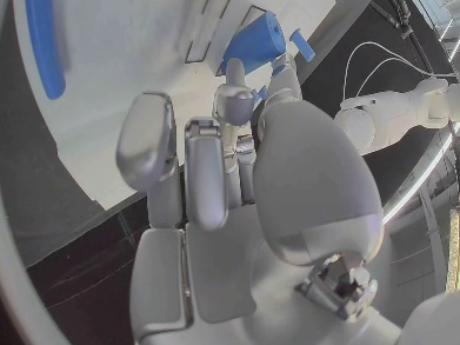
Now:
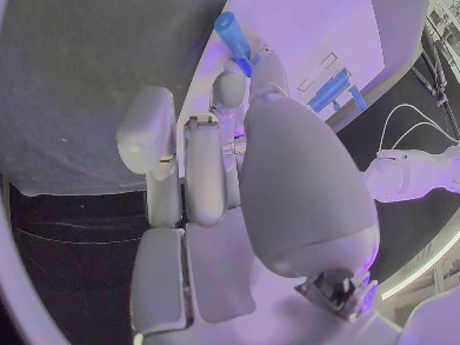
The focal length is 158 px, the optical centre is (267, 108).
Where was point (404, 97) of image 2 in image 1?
[364, 34]
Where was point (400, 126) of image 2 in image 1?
[363, 67]
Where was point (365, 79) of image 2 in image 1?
[312, 24]
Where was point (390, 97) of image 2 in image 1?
[348, 38]
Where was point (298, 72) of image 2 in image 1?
[176, 43]
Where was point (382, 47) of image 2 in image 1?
out of view
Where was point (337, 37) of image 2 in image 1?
out of view
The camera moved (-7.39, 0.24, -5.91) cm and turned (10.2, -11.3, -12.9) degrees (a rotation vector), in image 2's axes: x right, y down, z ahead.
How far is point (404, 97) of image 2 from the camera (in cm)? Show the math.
Match in image 1: (364, 34)
Lens distortion: too large to triangulate
Depth: about 59.3 cm
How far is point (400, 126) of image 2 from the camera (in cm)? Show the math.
Match in image 1: (363, 67)
Lens distortion: too large to triangulate
Depth: about 61.2 cm
